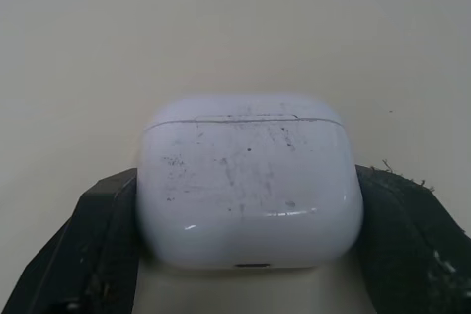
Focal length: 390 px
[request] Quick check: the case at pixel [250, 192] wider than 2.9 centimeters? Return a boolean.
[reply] True
